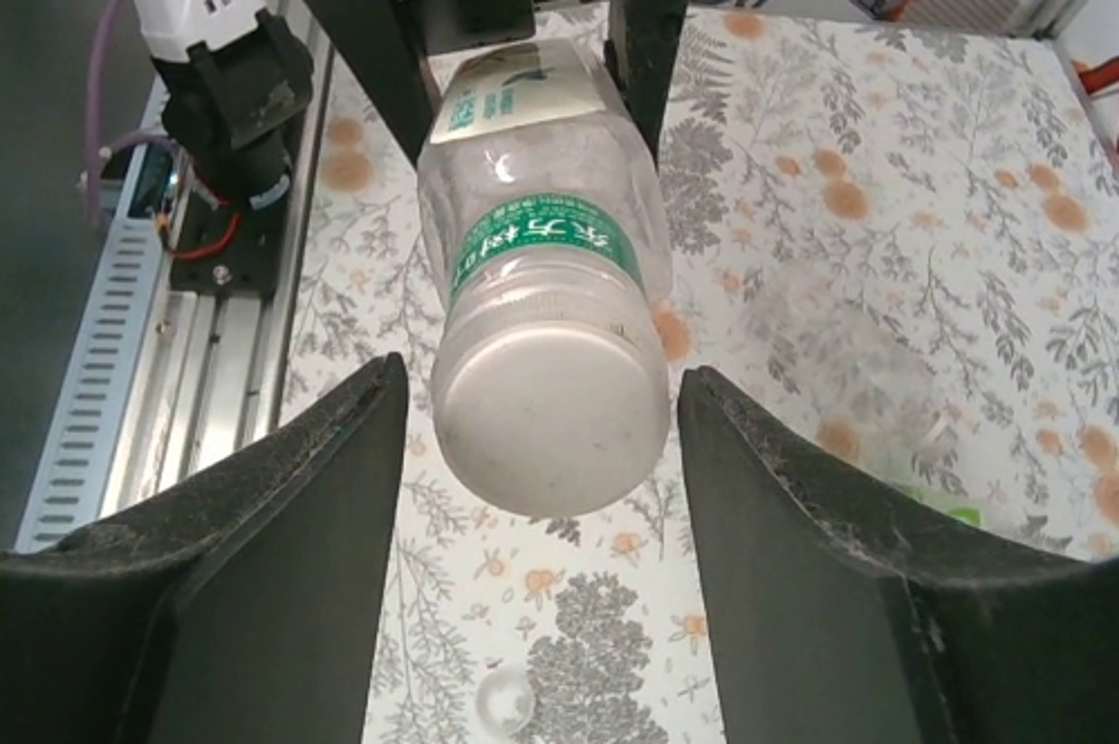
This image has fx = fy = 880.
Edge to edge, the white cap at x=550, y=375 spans 0.04m.
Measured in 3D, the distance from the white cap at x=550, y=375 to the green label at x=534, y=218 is 0.04m.
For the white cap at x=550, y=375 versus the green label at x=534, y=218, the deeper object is the green label.
